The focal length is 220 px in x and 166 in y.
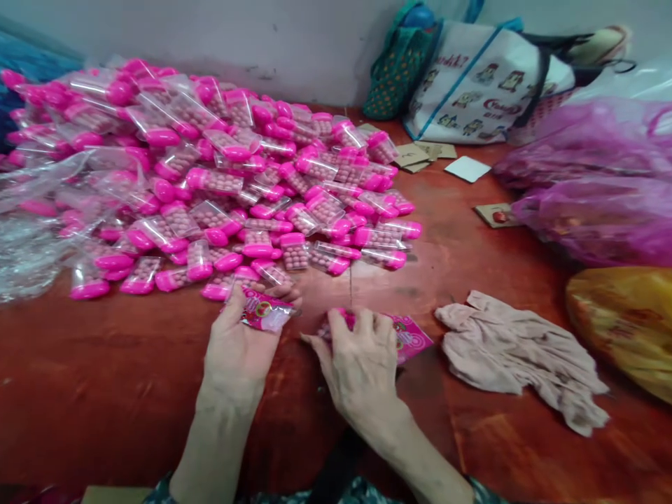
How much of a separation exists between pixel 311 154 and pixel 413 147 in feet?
0.90

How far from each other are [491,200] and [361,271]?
0.34 m

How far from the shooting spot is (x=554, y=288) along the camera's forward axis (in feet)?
1.31

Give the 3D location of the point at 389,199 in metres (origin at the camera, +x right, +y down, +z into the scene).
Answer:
(0.091, -0.121, 0.398)

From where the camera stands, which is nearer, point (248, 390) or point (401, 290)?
point (248, 390)

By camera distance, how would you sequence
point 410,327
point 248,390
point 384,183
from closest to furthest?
1. point 248,390
2. point 410,327
3. point 384,183

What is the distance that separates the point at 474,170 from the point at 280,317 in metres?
0.55

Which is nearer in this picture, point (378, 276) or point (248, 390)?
point (248, 390)

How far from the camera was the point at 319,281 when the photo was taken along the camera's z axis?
1.084ft

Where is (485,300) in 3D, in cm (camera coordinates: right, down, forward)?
(21.2, 9.3, 35.2)

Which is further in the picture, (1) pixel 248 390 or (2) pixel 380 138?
(2) pixel 380 138

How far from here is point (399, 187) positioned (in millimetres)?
470

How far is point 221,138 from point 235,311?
0.981ft

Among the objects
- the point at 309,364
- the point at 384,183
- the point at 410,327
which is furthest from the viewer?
the point at 384,183

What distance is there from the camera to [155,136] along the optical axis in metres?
0.25

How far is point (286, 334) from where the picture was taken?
0.930 feet

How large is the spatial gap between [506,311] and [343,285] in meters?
0.23

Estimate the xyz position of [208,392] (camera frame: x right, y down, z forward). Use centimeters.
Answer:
(-10.5, 15.4, 17.0)

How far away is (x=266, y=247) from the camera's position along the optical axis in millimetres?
296

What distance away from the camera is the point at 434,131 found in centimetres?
53.1

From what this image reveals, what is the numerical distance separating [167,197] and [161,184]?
24mm

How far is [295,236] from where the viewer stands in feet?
1.05

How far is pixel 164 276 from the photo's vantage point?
10.69 inches
